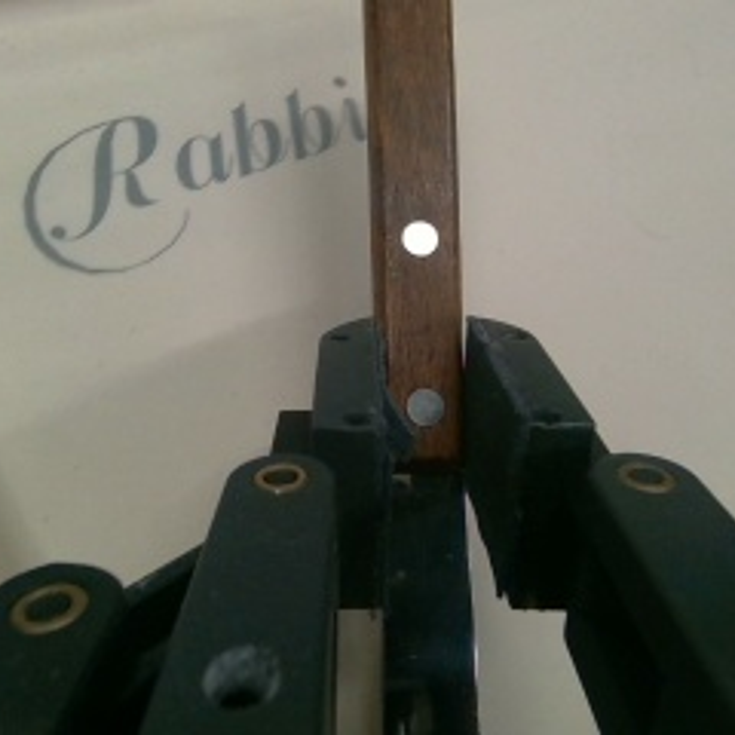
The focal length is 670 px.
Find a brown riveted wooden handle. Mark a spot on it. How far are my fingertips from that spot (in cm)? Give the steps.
Where the fingertips would meet: at (414, 379), depth ~ 11.2 cm
Brown riveted wooden handle: at (421, 283), depth ~ 10.2 cm
Forward = object depth - fingertip depth = 10.2 - 11.2 = -1.0 cm
Right of the fingertips ~ 0.0 cm
Down from the fingertips ~ -1.5 cm
Straight-line distance = sqrt(forward**2 + right**2 + down**2) = sqrt((-1.0)**2 + 0.0**2 + (-1.5)**2) = 1.8 cm
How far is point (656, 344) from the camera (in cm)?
15.5
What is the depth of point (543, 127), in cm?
16.9
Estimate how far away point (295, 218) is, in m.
0.14
